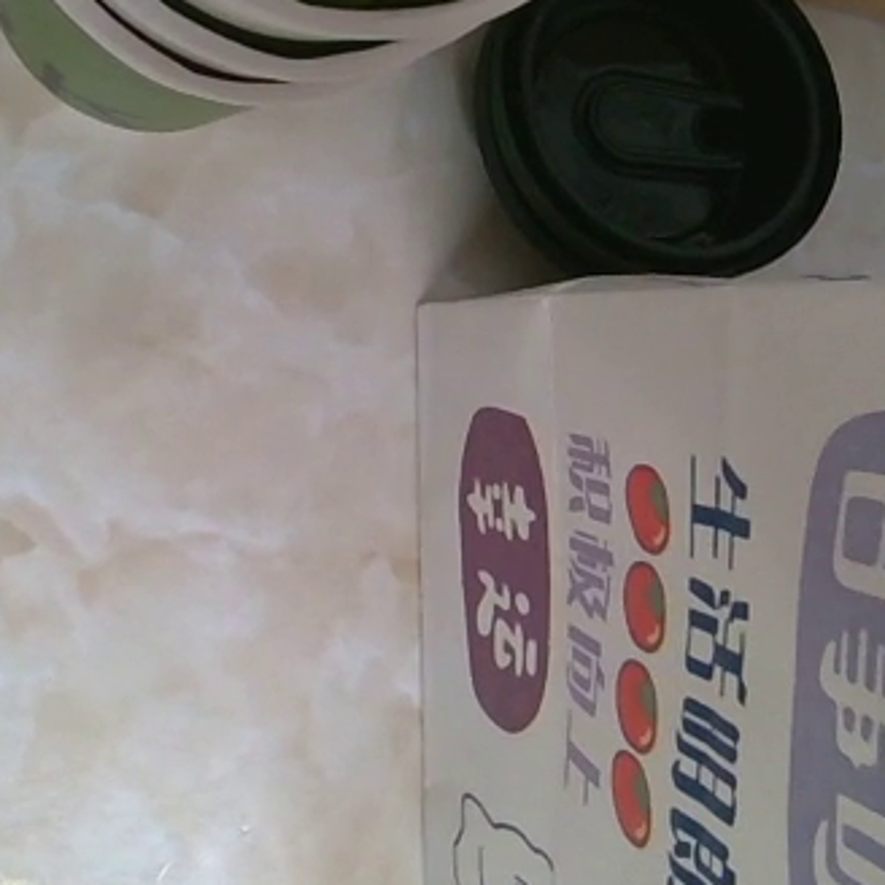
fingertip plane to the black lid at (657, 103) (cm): 19.4
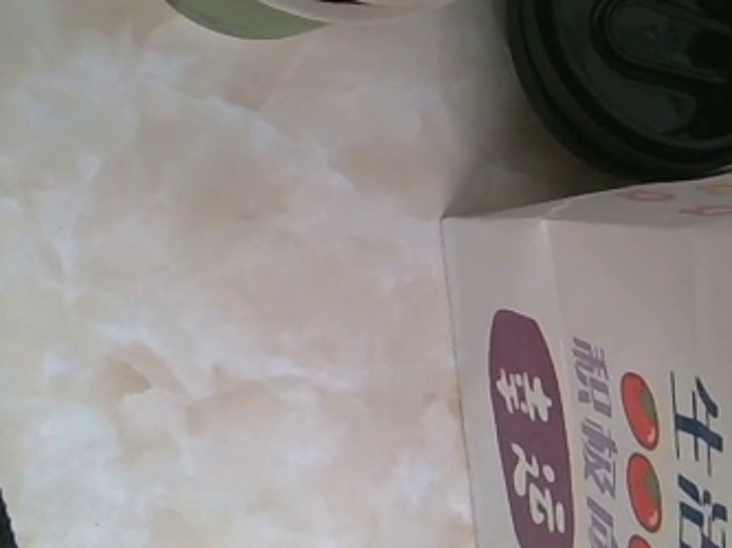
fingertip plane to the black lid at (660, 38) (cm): 18.3
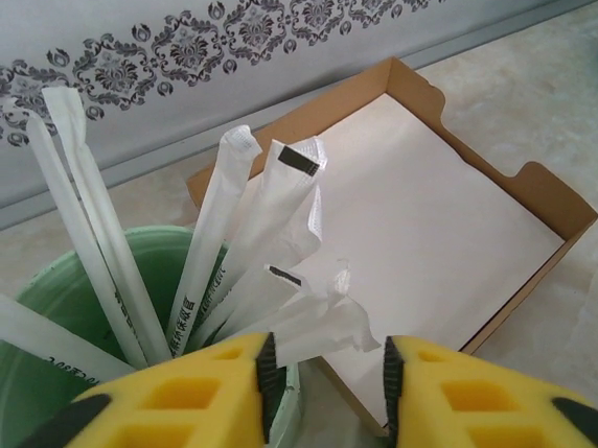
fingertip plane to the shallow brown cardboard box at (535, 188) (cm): 22.2
